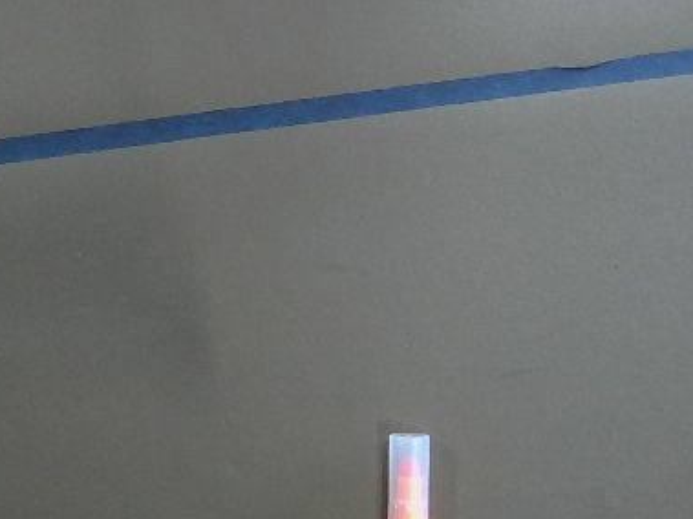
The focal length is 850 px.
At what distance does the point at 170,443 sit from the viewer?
0.330m

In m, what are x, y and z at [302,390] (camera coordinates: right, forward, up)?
(-0.017, 0.332, -0.051)

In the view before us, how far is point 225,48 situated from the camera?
0.346m

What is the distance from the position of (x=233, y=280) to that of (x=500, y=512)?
0.139 m

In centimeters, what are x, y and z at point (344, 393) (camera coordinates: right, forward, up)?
(-0.1, 33.2, -5.3)

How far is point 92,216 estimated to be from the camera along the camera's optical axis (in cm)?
33.9

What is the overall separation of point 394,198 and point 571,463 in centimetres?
12.6

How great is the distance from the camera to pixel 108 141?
0.342m

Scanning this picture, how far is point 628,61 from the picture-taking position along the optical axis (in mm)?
346

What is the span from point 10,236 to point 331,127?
13.4 centimetres

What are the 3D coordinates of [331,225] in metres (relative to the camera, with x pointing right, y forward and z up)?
(-0.006, 0.339, 0.013)

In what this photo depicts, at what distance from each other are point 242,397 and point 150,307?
0.165 feet

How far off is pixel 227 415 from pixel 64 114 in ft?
0.448

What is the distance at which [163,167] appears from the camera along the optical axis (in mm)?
341

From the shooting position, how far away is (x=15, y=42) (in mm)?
346

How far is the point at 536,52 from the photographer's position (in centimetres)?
34.6

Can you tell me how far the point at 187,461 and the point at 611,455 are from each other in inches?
6.53

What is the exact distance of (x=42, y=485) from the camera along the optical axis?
32.8 cm
